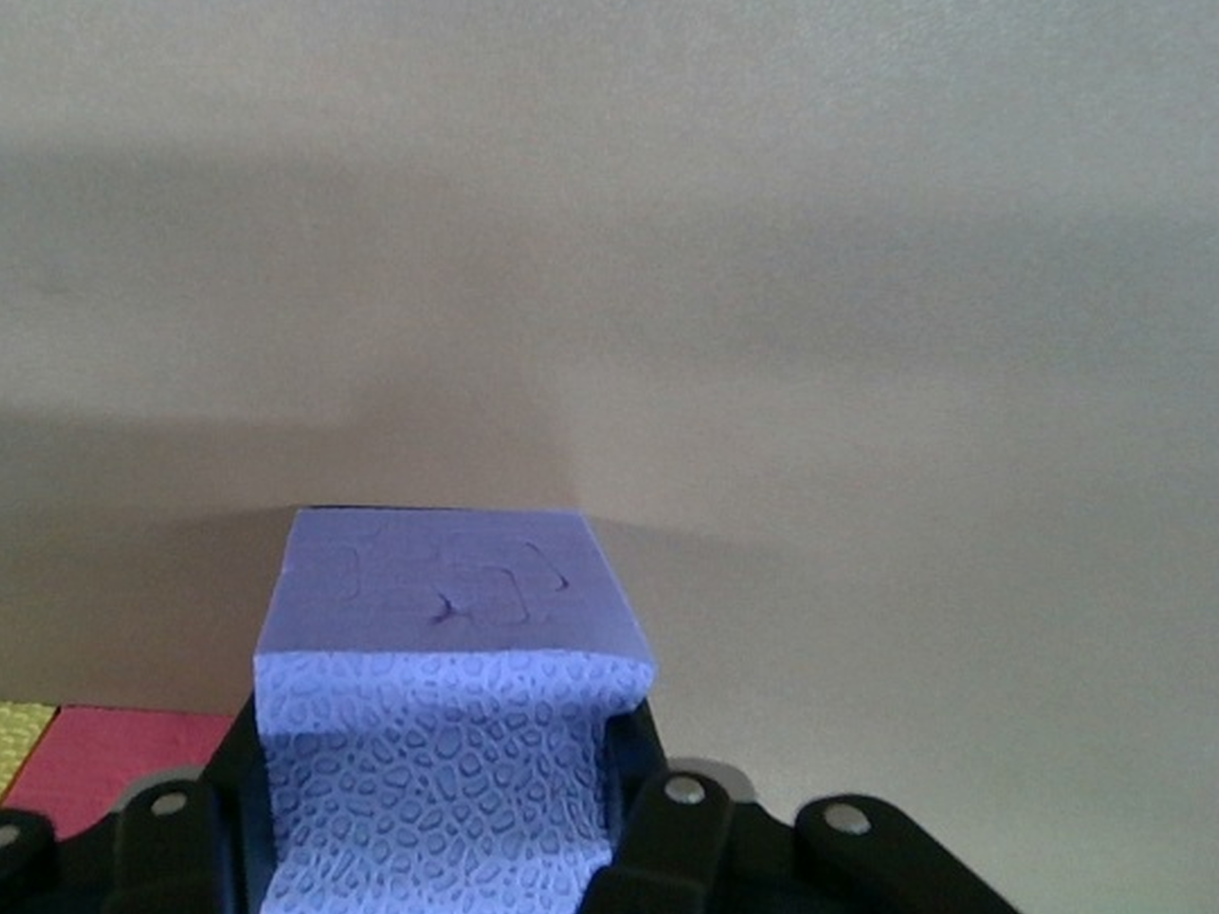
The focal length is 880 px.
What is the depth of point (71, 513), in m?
0.182
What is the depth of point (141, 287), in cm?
16.6
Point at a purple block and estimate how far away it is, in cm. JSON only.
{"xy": [448, 655], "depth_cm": 13.0}
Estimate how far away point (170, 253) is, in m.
0.164
